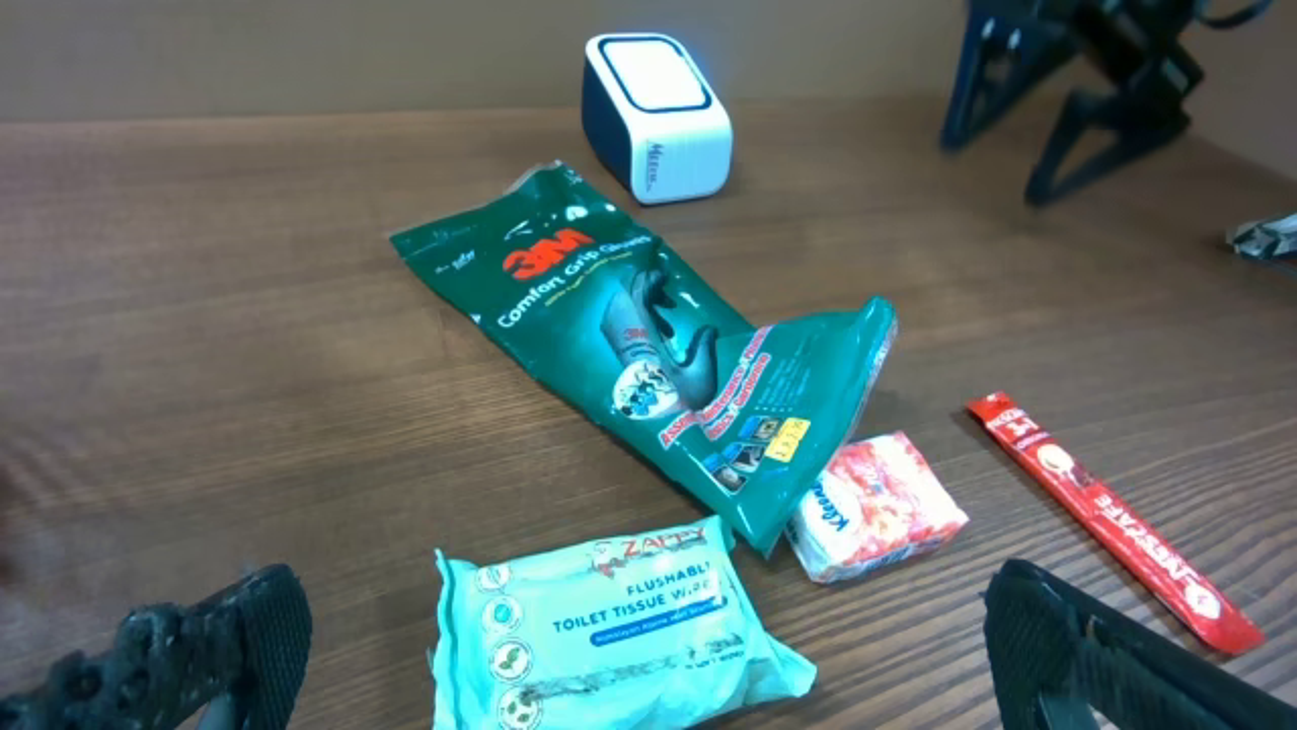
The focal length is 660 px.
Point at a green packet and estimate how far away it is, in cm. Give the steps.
Location: (604, 635)
Endpoints: (433, 656), (755, 614)
Size in pixels = sqrt((755 - 433)^2 + (656 - 614)^2) = 325 px
Physical size ≈ 10.9 cm
Distance from the camera = focal length * physical size / size in pixels = 660 * 10.9 / 325 = 22.1 cm
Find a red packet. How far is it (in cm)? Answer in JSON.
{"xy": [1131, 540], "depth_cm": 30.9}
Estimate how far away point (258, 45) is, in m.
0.503
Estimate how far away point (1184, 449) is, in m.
0.378
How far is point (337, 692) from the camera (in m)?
0.225
